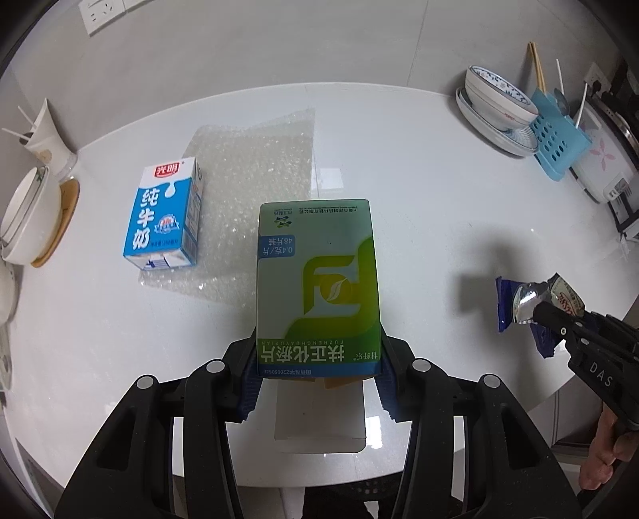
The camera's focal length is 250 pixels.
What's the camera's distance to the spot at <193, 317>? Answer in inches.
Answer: Depth: 8.0 in.
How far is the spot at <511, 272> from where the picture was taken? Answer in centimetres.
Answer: 22.4 cm from the camera.
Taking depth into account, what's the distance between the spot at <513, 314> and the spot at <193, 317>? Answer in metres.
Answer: It's about 0.269 m.
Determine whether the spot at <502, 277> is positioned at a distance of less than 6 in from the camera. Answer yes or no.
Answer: No.
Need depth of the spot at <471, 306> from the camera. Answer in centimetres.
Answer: Estimated at 21.0 cm.
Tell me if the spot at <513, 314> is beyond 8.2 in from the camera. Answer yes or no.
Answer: No.
